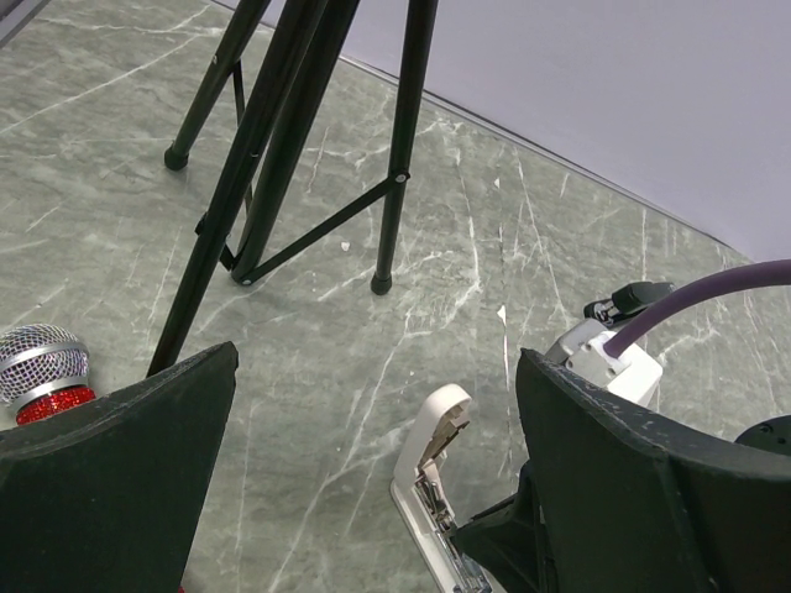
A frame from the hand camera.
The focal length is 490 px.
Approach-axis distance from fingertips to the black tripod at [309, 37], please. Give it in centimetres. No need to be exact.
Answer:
12 centimetres.
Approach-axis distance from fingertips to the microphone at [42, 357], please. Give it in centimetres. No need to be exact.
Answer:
6 centimetres.
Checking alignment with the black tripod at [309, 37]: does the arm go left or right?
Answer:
Left.
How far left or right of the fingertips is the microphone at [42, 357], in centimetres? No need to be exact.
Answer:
19 centimetres left.
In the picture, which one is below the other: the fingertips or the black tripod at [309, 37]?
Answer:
The fingertips.
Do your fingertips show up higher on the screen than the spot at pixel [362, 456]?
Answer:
Yes.
